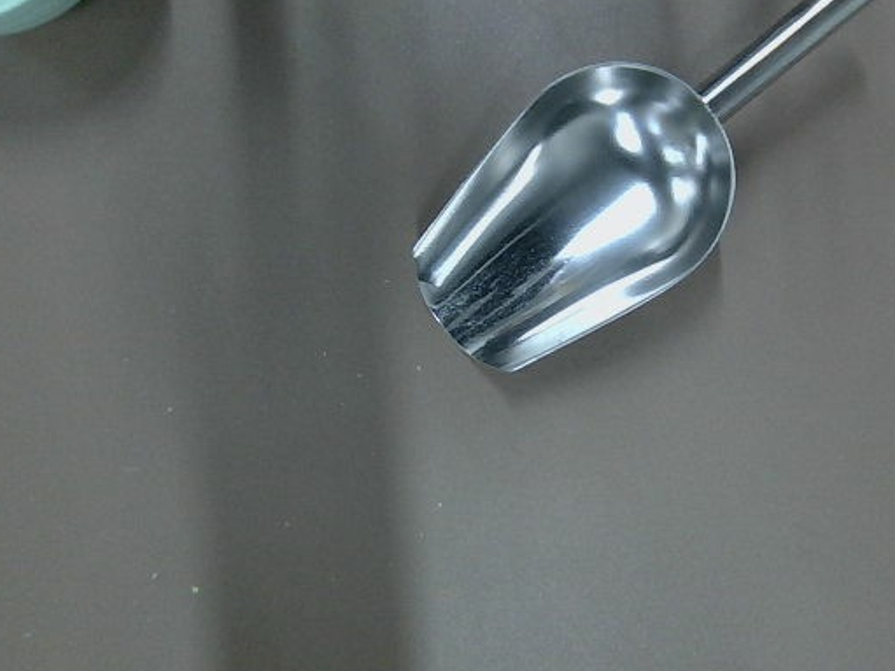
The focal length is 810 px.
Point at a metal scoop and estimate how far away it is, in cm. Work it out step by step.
Pixel: (596, 205)
Edge pixels: (591, 67), (731, 199)
Size in pixels = √((731 - 591)² + (199 - 67)²) = 192 px
Physical size ≈ 7.9 cm
Distance = focal length · physical size / size in pixels = 810 · 7.9 / 192 = 33.3 cm
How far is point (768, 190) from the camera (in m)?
0.371
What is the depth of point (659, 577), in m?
0.369
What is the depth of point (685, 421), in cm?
37.0
